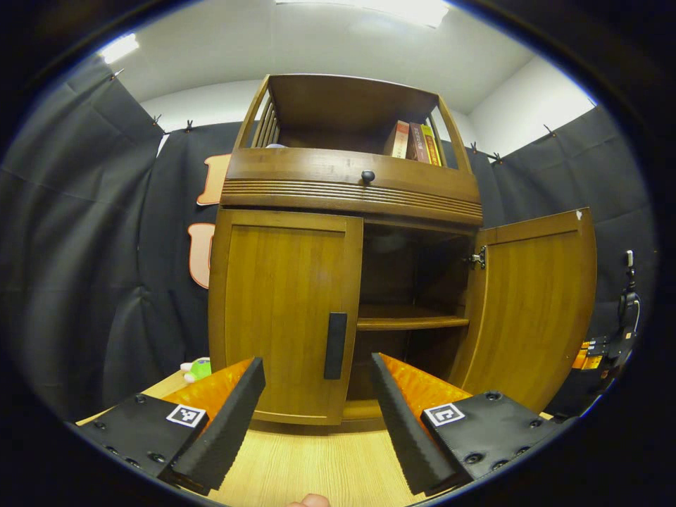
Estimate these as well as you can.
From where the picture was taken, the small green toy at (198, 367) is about 52 cm away.
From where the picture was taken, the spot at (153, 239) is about 77 cm away.
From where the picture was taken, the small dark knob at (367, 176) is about 40 cm away.
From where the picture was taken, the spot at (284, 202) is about 39 cm away.
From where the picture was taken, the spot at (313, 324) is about 38 cm away.
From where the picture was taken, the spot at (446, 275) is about 57 cm away.
